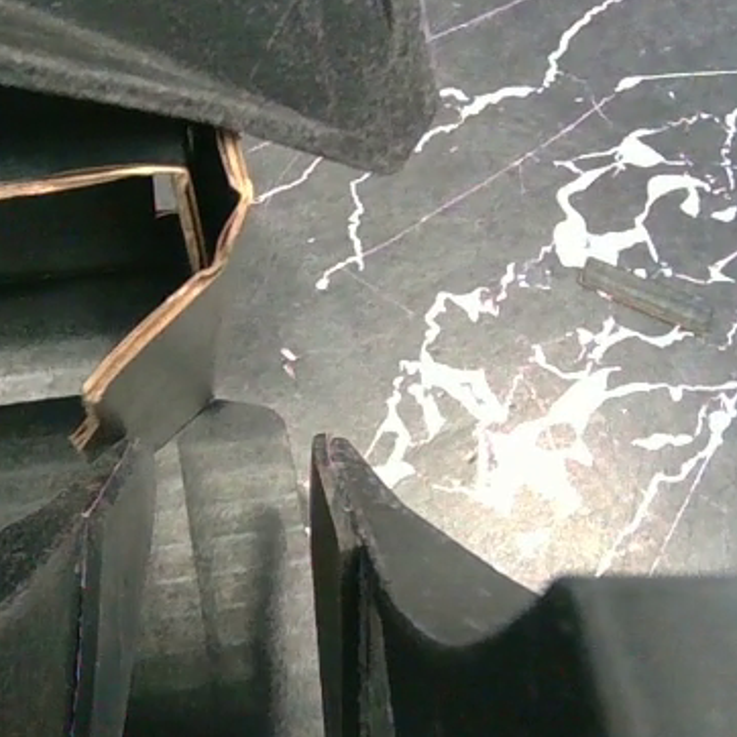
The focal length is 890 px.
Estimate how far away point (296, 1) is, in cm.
9.4
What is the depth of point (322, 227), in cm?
19.3
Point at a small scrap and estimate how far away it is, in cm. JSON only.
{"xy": [646, 296], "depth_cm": 19.3}
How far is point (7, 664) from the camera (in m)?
0.070
